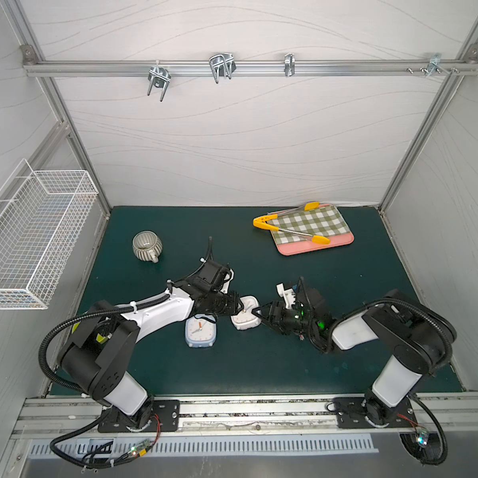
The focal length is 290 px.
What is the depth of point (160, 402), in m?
0.762
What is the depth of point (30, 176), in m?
0.758
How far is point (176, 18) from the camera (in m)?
0.749
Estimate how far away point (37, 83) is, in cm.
83.8
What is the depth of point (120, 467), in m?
0.670
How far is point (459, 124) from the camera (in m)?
0.878
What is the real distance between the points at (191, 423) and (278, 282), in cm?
43.9
